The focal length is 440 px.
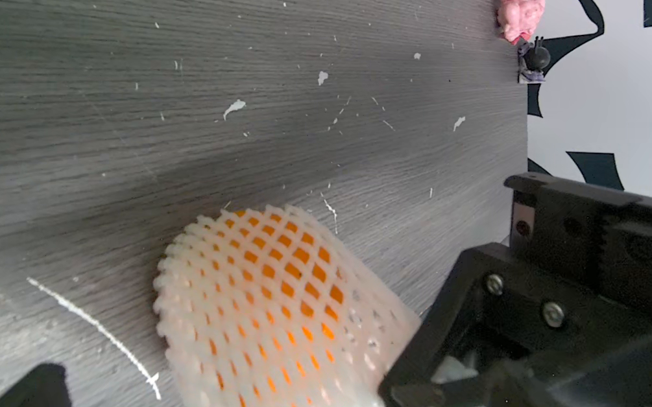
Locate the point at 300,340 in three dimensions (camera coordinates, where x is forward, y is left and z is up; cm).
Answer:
(14.6, 0.9, -4.0)

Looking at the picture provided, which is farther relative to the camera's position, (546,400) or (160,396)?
(160,396)

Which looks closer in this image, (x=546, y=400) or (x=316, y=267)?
(x=546, y=400)

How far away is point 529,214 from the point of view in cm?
18.6

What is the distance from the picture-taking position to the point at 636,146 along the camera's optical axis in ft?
2.229

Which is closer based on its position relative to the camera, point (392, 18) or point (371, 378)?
point (371, 378)

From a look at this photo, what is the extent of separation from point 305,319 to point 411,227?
243mm

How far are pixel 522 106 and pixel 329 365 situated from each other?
0.605m

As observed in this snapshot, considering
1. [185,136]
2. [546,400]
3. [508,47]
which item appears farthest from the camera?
[508,47]

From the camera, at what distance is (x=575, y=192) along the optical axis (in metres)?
0.172

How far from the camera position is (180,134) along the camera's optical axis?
179 millimetres

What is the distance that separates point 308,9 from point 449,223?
27.3cm

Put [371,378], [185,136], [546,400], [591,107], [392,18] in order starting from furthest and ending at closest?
1. [591,107]
2. [392,18]
3. [185,136]
4. [371,378]
5. [546,400]

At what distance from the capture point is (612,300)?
157mm

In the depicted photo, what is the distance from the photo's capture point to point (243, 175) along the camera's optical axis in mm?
213

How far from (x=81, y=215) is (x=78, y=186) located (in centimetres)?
1.0

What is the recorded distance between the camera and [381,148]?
0.327m

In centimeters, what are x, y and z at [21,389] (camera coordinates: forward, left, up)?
(8.0, 5.8, -3.3)

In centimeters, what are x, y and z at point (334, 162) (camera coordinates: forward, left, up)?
(27.8, -0.4, 2.6)

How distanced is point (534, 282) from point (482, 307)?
0.80 inches

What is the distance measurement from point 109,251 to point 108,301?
1.8cm

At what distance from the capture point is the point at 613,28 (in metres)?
0.662

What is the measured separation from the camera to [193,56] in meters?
0.180
